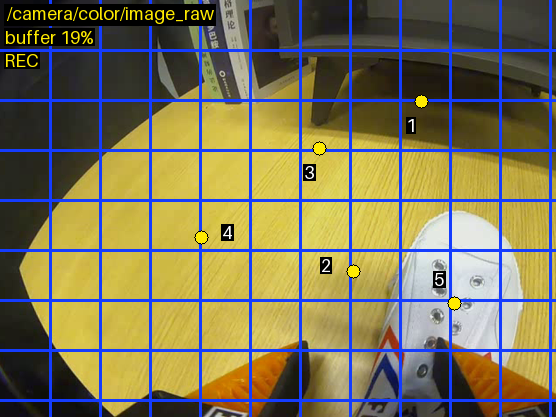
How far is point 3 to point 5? 0.220 m
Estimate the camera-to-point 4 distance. 0.255 m
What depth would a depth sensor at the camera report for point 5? 0.116 m
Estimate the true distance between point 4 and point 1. 0.317 m
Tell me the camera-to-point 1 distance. 0.318 m
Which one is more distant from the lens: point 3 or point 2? Point 3
